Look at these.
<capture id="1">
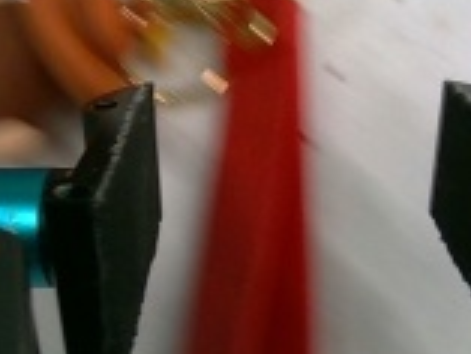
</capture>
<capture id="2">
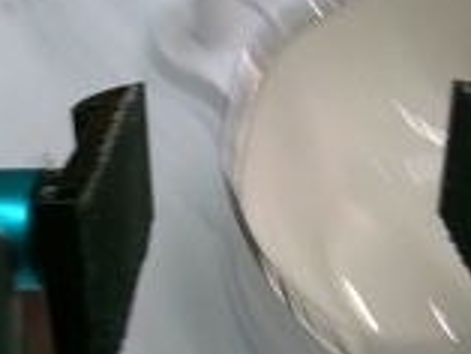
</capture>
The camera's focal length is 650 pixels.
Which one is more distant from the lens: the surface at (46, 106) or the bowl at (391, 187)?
the surface at (46, 106)

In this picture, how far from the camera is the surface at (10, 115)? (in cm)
30.1 centimeters

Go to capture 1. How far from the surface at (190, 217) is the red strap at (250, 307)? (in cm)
2.5 centimeters

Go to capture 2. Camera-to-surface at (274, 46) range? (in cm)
19.4 centimeters

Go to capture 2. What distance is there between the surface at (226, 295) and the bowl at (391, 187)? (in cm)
7.2 centimeters

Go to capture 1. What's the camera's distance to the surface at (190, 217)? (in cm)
12.5 centimeters

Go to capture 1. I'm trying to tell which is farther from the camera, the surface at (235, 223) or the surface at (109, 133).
the surface at (235, 223)

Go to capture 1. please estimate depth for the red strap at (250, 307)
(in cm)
10.7 centimeters

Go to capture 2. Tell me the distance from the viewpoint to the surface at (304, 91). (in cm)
20.3 centimeters

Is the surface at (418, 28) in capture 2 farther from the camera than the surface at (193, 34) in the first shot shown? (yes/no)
yes

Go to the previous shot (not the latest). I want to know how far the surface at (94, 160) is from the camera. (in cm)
8.1 centimeters

